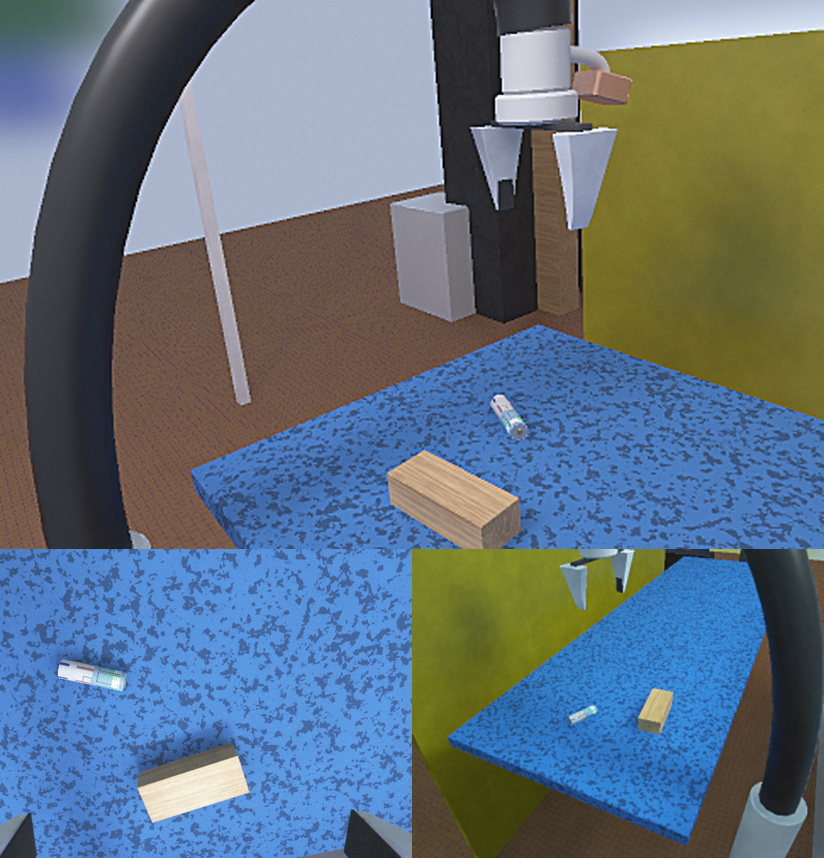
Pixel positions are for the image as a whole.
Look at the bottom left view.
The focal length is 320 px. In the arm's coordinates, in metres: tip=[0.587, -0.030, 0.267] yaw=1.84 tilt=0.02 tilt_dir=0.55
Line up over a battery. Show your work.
Battery: pixel (91, 675)
Spot straight below the gripper: (168, 677)
Gap right in the picture ≈ -0.082 m
Gap up in the picture ≈ 0.009 m
Picture right, in the arm's axes = (cos(yaw), sin(yaw)) = (cos(1.84), sin(1.84)) = (-0.266, 0.964)
Picture up, in the arm's axes = (-sin(yaw), cos(yaw)) = (-0.964, -0.266)
Move = gap right · picture right + gap up · picture up = -0.082 · (-0.266, 0.964) + 0.009 · (-0.964, -0.266) = (0.013, -0.081) m
New position = tip + move = (0.587, -0.030) + (0.013, -0.081) = (0.600, -0.111) m
Length of the move = √(0.013² + (-0.081)²) = 0.082 m
Already lined up (within 0.02 m)? 0.082 ≥ 0.02, so no
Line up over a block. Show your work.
Block: pixel (192, 782)
Spot straight below the gripper: (168, 677)
Gap right in the picture ≈ 0.025 m
Gap up in the picture ≈ -0.114 m
Picture right, in the arm's axes = (cos(yaw), sin(yaw)) = (cos(1.84), sin(1.84)) = (-0.266, 0.964)
Picture up, in the arm's axes = (-sin(yaw), cos(yaw)) = (-0.964, -0.266)
Move = gap right · picture right + gap up · picture up = 0.025 · (-0.266, 0.964) + (-0.114) · (-0.964, -0.266) = (0.103, 0.054) m
New position = tip + move = (0.587, -0.030) + (0.103, 0.054) = (0.690, 0.024) m
Length of the move = √(0.103² + 0.054²) = 0.116 m
Already lined up (within 0.02 m)? 0.116 ≥ 0.02, so no
